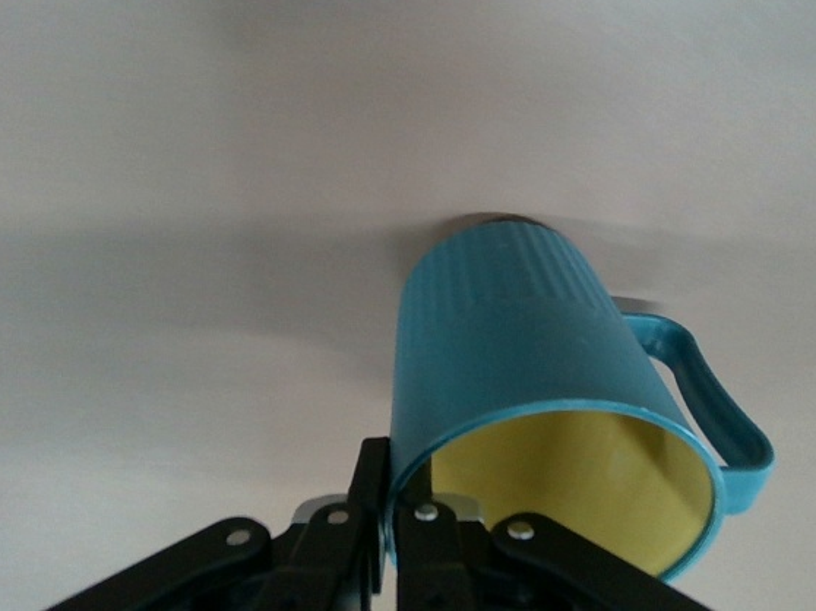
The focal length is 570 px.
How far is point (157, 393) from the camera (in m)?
0.254
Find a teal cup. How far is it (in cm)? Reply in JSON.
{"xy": [535, 405], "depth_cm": 12.3}
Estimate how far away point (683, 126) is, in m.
0.186
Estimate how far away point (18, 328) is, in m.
0.240
